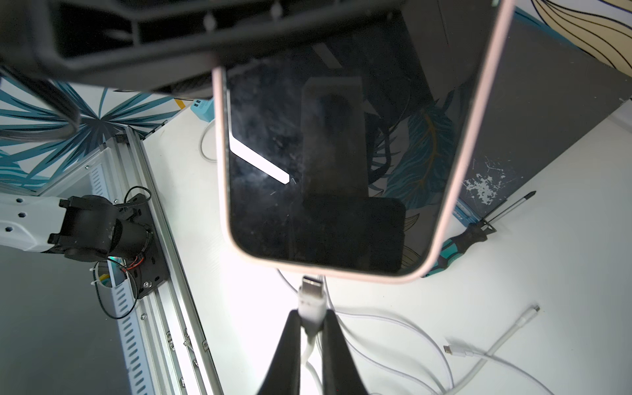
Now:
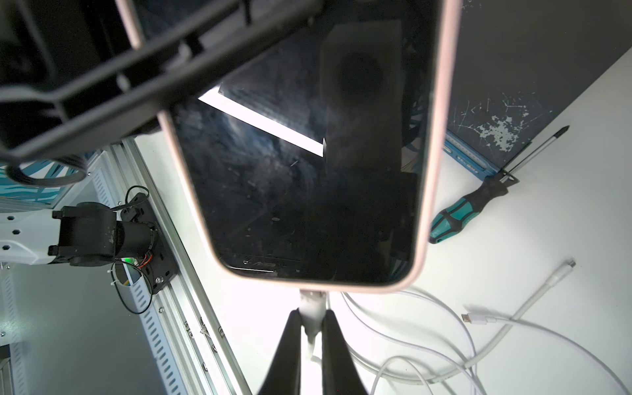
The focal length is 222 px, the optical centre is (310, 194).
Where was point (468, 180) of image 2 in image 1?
[454, 225]
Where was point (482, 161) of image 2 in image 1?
[467, 210]
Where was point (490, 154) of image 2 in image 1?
[474, 205]
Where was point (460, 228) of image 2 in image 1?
[446, 266]
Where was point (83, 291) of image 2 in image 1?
[56, 288]
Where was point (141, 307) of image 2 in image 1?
[121, 312]
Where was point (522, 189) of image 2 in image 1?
[498, 239]
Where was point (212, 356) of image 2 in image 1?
[192, 371]
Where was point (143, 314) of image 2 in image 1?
[121, 319]
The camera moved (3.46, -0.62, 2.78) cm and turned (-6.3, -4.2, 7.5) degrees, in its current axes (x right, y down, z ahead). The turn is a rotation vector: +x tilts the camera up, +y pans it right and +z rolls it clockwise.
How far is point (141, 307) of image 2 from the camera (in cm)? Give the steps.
Same point in image 1: (121, 312)
Lens distortion: small, but non-square pixels can throw off triangulation
Depth ≈ 43.1 cm
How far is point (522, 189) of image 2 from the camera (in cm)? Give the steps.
Same point in image 1: (498, 239)
Lens distortion: small
With the camera's turn undone = (498, 239) rotated by (6.3, 4.2, -7.5) degrees = (529, 189)
Shift in x = 529 - 522 = 7 px, too small to triangulate
Depth ≈ 27.4 cm
